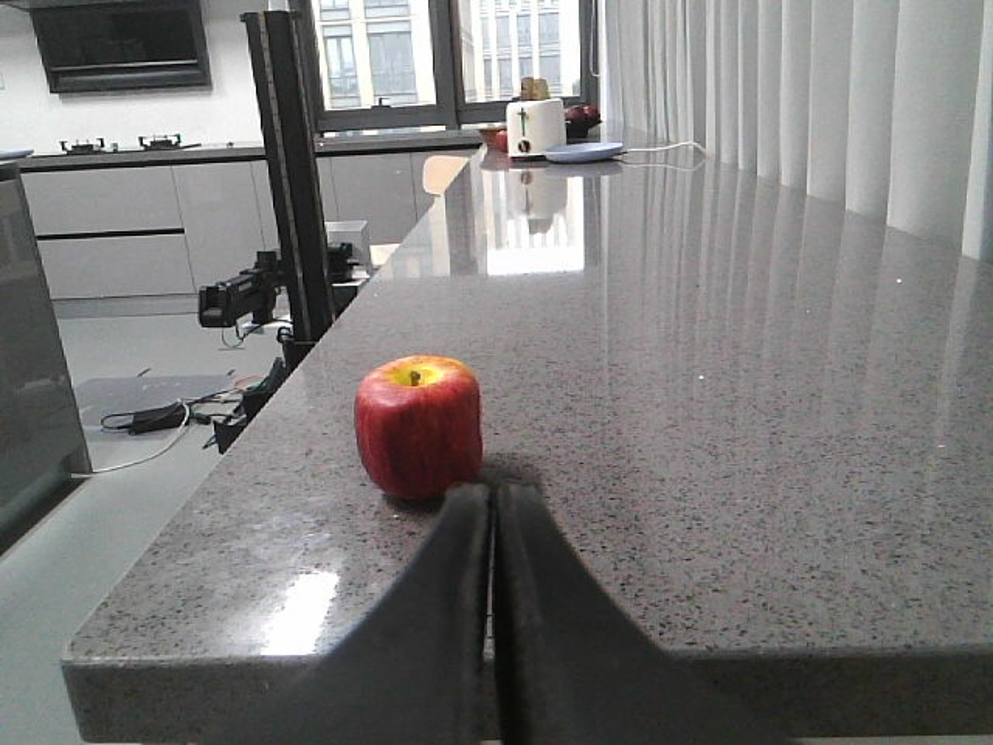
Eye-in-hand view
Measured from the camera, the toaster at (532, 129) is 2.24 meters away.
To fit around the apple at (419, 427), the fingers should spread 0.06 meters.
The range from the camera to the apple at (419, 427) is 0.37 meters.
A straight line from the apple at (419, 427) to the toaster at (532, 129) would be 1.99 meters long.
